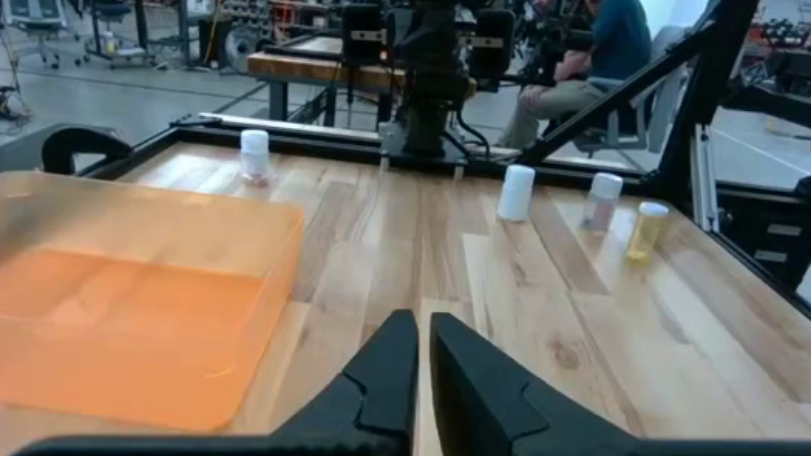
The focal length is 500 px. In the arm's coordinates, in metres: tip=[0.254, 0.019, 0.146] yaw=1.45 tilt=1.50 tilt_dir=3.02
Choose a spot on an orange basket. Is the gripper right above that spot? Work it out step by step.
Orange basket: pixel (88, 294)
Spot straight below the gripper: below the image
Gap right in the image ≈ -0.227 m
Gap up in the image ≈ 0.244 m
Image right, in the arm's axes = (cos(yaw), sin(yaw)) = (cos(1.45), sin(1.45)) = (0.121, 0.993)
Image up, in the arm's axes = (-sin(yaw), cos(yaw)) = (-0.993, 0.121)
Move = gap right × image right + gap up × image up = -0.227 × (0.121, 0.993) + 0.244 × (-0.993, 0.121) = (-0.270, -0.196) m
Target = tip + move = (0.254, 0.019) + (-0.270, -0.196) = (-0.016, -0.177) m
Length of the move = √((-0.270)² + (-0.196)²) = 0.334 m
Lined up (within 0.02 m)? 0.334 ≥ 0.02, so no
